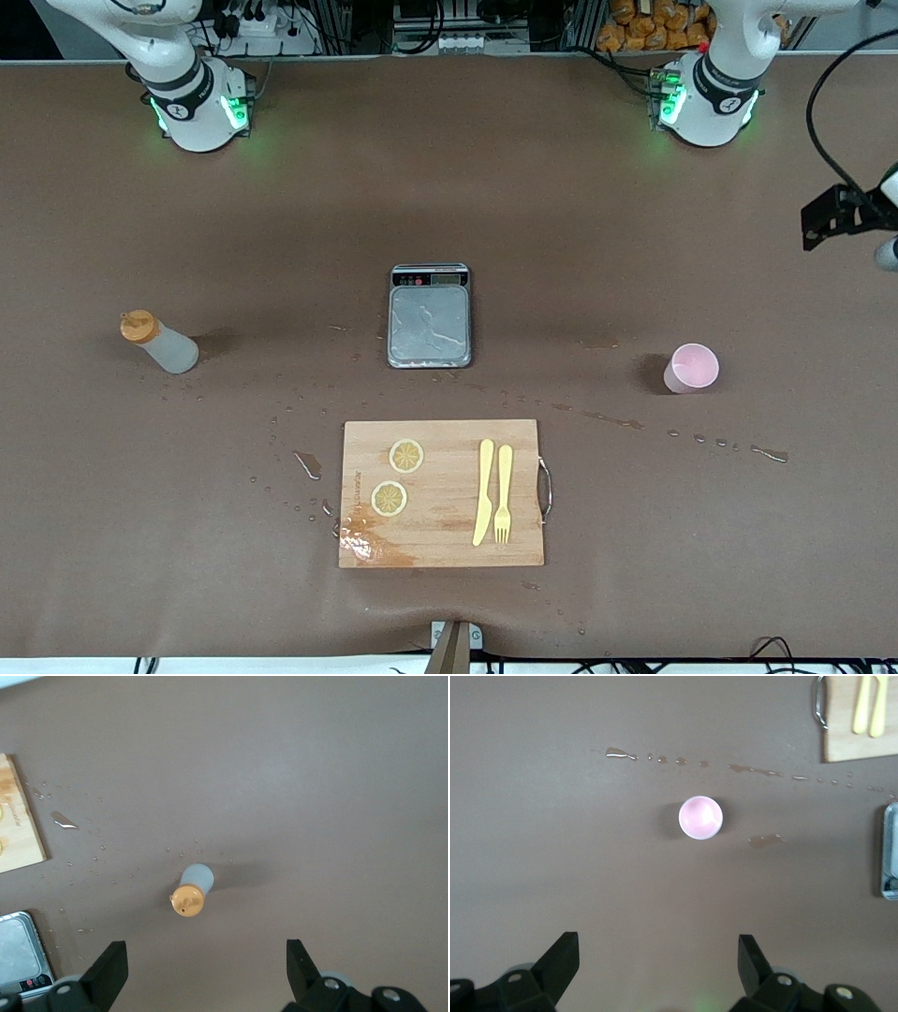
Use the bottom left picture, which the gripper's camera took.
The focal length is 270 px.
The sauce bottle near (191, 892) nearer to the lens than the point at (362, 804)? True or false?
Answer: true
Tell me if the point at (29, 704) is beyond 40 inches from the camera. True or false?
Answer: false
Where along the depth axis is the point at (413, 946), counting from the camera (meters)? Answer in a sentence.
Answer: The distance from the camera to the point at (413, 946) is 0.62 meters.
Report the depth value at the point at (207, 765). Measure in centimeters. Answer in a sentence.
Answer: In camera coordinates, the point at (207, 765) has a depth of 58 centimeters.
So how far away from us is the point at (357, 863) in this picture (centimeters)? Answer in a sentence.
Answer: The point at (357, 863) is at a depth of 60 centimeters.
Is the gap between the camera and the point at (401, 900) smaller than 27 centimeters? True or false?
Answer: false
